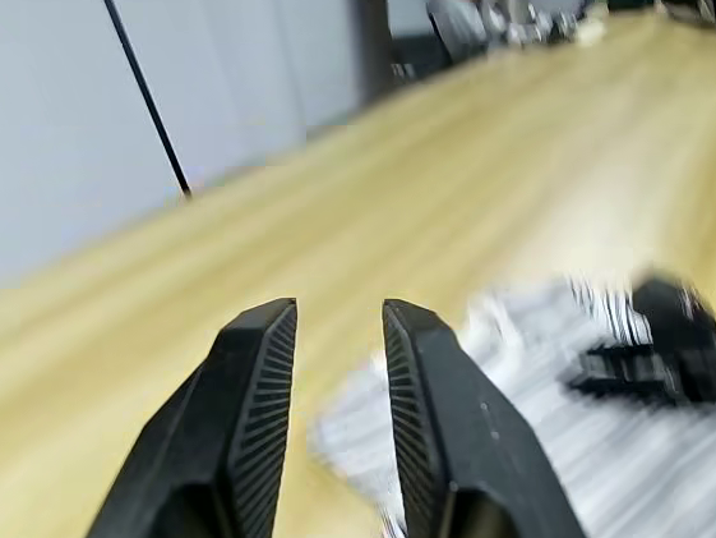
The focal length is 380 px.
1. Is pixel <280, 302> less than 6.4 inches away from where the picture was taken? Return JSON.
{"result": true}
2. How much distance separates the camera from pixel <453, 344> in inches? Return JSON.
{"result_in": 2.8}
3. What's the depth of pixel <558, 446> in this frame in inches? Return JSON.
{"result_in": 11.2}
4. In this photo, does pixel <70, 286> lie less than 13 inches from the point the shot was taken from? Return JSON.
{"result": false}
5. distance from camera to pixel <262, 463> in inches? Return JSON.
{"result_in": 2.5}
